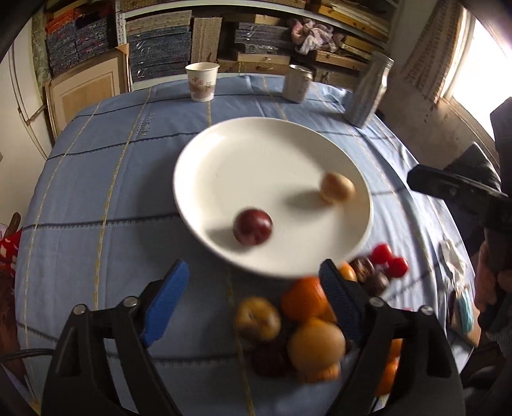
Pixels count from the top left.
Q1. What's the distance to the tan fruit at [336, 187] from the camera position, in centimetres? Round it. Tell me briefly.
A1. Approximately 23 centimetres.

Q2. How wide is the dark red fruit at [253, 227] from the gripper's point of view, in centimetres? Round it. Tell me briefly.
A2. roughly 4 centimetres

